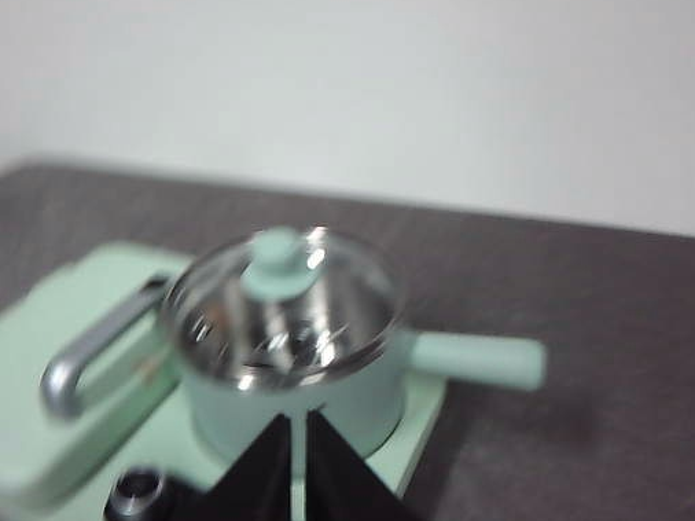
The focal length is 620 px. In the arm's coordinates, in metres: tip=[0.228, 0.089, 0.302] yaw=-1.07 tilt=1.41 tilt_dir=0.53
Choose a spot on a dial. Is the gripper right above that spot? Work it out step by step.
Dial: at (136, 496)
Spot straight below the gripper: below the picture
Gap right in the picture ≈ -0.122 m
Gap up in the picture ≈ 0.163 m
Picture right, in the arm's axes = (cos(yaw), sin(yaw)) = (cos(-1.07), sin(-1.07)) = (0.480, -0.877)
Picture up, in the arm's axes = (-sin(yaw), cos(yaw)) = (0.877, 0.480)
Move = gap right · picture right + gap up · picture up = -0.122 · (0.480, -0.877) + 0.163 · (0.877, 0.480) = (0.084, 0.185) m
New position = tip + move = (0.228, 0.089) + (0.084, 0.185) = (0.312, 0.274) m
Length of the move = √(0.084² + 0.185²) = 0.203 m
Lined up (within 0.02 m)? 0.203 ≥ 0.02, so no
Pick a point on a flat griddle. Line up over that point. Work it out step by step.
Flat griddle: at (10, 404)
Spot straight below the gripper: below the picture
Gap right in the picture ≈ -0.220 m
Gap up in the picture ≈ 0.232 m
Picture right, in the arm's axes = (cos(yaw), sin(yaw)) = (cos(-1.07), sin(-1.07)) = (0.480, -0.877)
Picture up, in the arm's axes = (-sin(yaw), cos(yaw)) = (0.877, 0.480)
Move = gap right · picture right + gap up · picture up = -0.220 · (0.480, -0.877) + 0.232 · (0.877, 0.480) = (0.098, 0.304) m
New position = tip + move = (0.228, 0.089) + (0.098, 0.304) = (0.326, 0.393) m
Length of the move = √(0.098² + 0.304²) = 0.319 m
Lined up before moving (within 0.02 m)? 0.319 ≥ 0.02, so no
